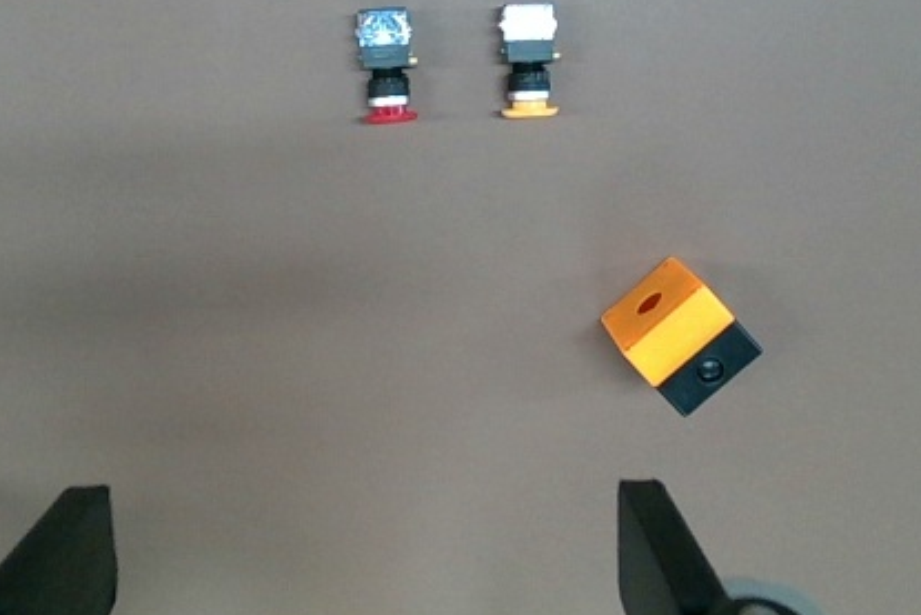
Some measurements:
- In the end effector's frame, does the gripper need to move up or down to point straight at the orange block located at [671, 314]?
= down
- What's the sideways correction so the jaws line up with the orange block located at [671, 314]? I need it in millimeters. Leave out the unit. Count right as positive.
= 180
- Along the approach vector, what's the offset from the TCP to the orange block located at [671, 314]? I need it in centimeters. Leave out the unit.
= 39.8
